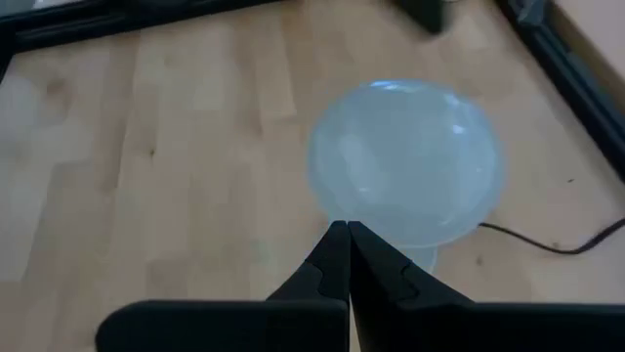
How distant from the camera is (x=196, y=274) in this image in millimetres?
302

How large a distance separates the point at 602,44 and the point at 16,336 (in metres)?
0.701

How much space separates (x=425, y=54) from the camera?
40.5 centimetres

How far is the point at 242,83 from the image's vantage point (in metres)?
0.411

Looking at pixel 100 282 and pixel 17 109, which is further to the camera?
pixel 17 109

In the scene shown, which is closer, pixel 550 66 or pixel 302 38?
pixel 550 66

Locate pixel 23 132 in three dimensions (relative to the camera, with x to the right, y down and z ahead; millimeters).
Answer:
(-378, -59, 408)

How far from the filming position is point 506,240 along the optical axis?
0.290 metres

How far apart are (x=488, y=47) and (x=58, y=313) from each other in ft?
1.826

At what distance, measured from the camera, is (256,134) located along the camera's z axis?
0.371 meters

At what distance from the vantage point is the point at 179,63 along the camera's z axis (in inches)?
17.37

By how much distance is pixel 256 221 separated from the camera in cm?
32.1

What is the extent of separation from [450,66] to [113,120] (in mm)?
430

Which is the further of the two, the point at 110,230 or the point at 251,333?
the point at 110,230

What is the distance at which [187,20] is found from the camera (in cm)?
48.4

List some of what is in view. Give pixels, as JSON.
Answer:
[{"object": "thin black cord", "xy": [562, 251]}]

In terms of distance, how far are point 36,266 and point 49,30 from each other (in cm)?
37.1

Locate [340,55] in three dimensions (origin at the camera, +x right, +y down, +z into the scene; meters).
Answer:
(0.032, -0.162, 0.418)
